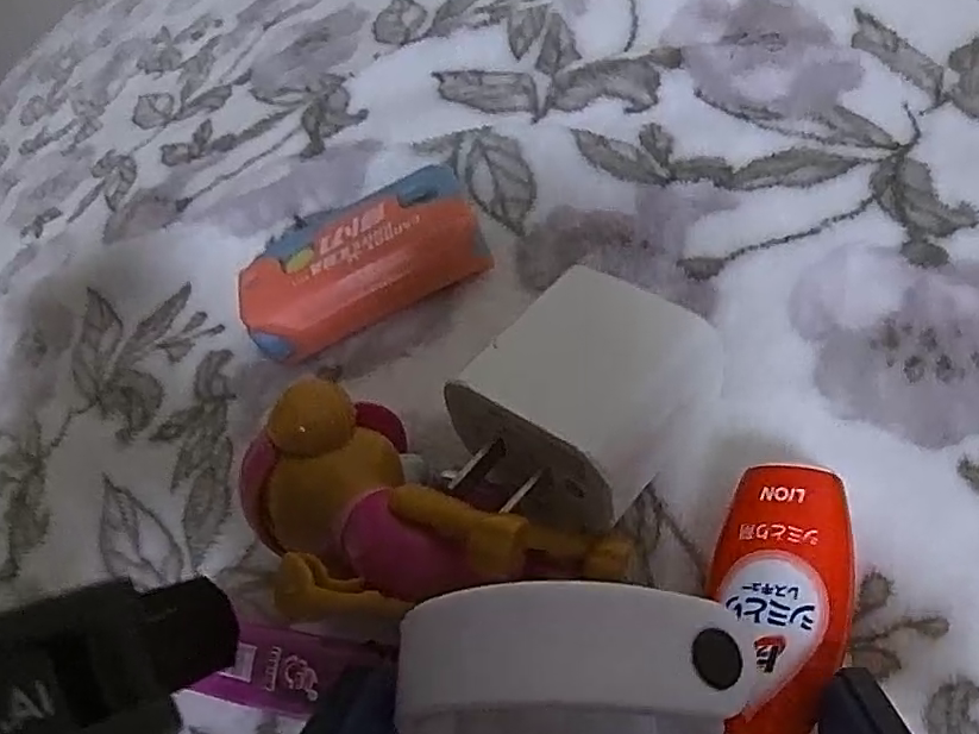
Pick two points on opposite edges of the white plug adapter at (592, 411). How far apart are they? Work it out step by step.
Actual size: about 4.2 cm
Edges: (499, 336), (661, 467)
Size in pixels = sqrt((661 - 499)^2 + (467 - 336)^2) = 208 px
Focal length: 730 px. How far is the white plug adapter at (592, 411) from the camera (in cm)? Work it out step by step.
Depth = focal length * actual size / size in pixels = 730 * 4.2 / 208 = 14.7 cm
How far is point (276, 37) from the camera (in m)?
0.293
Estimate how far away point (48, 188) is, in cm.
29.2
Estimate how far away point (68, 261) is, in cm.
25.1
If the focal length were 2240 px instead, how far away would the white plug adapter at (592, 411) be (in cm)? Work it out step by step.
Depth = focal length * actual size / size in pixels = 2240 * 4.2 / 208 = 45.2 cm
